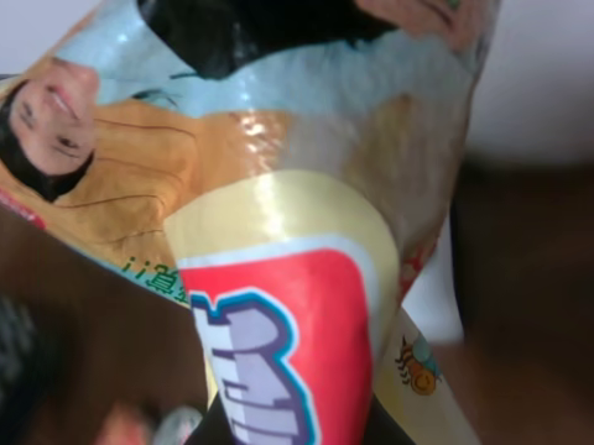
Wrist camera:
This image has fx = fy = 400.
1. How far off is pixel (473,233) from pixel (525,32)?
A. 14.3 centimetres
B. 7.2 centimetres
A
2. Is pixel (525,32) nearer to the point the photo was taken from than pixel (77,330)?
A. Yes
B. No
A
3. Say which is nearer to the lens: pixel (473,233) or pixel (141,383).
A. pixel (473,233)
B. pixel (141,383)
A
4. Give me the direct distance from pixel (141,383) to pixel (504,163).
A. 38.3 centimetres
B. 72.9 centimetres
A
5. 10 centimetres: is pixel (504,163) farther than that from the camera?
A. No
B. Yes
B
